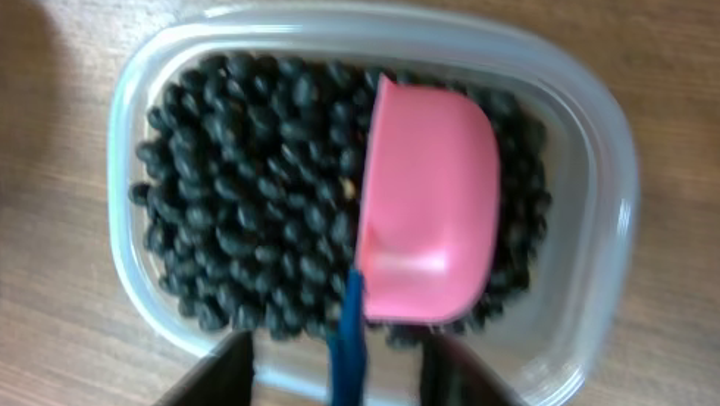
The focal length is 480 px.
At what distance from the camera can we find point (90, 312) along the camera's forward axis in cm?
27.7

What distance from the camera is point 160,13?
221 mm

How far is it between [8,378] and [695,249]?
1.294 ft

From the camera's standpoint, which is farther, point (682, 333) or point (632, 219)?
point (682, 333)

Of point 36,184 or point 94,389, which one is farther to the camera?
point 94,389

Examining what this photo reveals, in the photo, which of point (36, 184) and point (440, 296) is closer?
point (440, 296)

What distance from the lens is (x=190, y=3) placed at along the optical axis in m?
0.216

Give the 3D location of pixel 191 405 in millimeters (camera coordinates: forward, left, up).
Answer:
(66, 23, -28)

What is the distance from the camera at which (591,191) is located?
0.414 ft

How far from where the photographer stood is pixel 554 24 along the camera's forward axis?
17.8 cm

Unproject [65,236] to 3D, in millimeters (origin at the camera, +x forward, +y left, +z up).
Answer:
(269, 170, -19)

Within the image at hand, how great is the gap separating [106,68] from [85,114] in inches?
1.12

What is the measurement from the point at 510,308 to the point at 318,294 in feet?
0.238

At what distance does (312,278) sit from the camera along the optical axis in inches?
6.08

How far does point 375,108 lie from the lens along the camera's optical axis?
14.6 centimetres

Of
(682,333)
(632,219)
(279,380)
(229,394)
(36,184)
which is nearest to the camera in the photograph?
(229,394)

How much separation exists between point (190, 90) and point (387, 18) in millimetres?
71

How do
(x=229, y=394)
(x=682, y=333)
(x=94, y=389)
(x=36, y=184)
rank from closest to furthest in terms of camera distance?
(x=229, y=394)
(x=682, y=333)
(x=36, y=184)
(x=94, y=389)

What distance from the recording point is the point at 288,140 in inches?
5.92

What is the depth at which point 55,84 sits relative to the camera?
24.7cm

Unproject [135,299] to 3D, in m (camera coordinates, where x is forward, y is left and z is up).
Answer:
(0.167, 0.079, -0.034)

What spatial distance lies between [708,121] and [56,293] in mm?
337

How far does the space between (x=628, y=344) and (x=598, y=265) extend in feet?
0.310
